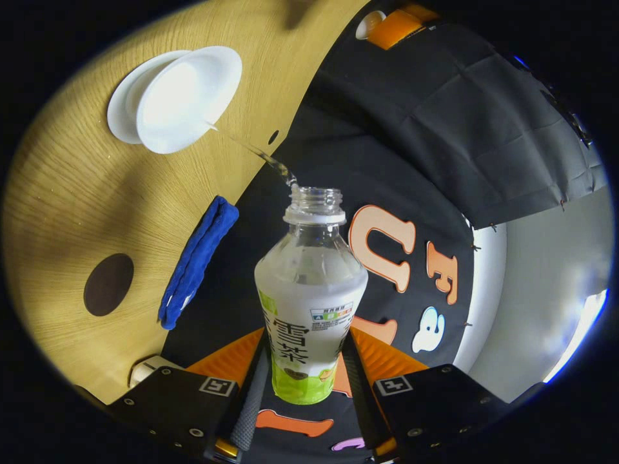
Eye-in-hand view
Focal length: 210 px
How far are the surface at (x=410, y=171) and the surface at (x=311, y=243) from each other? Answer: I get 97.3 centimetres.
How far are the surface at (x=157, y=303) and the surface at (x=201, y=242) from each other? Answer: I get 19.7 centimetres.
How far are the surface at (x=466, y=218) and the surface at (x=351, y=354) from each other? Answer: I get 143.8 centimetres.
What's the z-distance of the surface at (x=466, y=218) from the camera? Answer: Somewhere near 108.8 centimetres.
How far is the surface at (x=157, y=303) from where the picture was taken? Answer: Somewhere near 34.3 centimetres.
